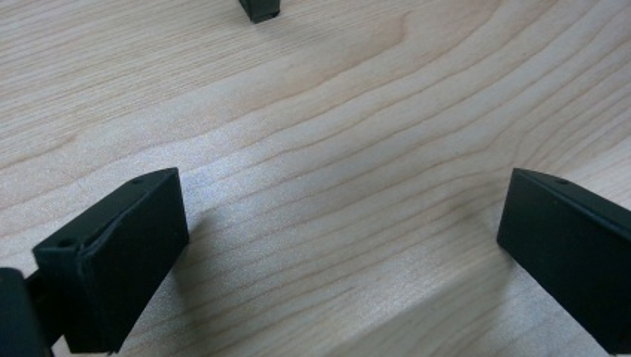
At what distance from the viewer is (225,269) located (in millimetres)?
121

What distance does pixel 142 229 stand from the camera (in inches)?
2.90

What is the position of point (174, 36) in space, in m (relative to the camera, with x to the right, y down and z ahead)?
(-0.075, -0.076, 0.171)

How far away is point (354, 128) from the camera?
0.488 ft

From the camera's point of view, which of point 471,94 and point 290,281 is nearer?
point 290,281

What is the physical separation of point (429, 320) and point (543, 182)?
0.204 ft

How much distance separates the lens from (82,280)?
0.195ft

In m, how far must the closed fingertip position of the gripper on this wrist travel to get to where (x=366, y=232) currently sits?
0.023

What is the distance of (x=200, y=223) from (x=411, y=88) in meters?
0.116

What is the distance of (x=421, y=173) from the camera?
0.458 ft

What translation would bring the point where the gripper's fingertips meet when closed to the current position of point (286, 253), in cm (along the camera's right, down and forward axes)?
(-2.1, 2.1, 1.1)

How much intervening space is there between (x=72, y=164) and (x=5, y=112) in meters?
0.047

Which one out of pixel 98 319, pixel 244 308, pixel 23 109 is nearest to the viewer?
pixel 98 319

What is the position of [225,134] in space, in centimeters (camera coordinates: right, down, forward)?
(-4.1, -2.0, 14.6)

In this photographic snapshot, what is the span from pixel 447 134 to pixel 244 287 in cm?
10.9

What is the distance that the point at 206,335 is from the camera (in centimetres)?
11.2

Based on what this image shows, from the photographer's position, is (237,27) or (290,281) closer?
(290,281)

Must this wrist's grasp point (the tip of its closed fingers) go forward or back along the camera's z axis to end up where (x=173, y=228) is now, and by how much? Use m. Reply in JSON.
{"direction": "back", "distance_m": 0.028}

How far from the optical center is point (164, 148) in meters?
0.143

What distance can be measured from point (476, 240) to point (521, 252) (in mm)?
39

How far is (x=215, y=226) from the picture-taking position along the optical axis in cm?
12.8

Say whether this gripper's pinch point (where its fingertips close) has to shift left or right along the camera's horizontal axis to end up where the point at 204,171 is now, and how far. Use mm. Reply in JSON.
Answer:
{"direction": "left", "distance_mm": 57}

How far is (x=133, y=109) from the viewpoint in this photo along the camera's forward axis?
0.496ft

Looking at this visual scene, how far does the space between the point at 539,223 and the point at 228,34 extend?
0.164 meters

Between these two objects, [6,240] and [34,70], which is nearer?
[6,240]

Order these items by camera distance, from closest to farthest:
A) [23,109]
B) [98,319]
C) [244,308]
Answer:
1. [98,319]
2. [244,308]
3. [23,109]

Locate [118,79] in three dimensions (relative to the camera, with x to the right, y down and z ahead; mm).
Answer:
(-97, -49, 158)
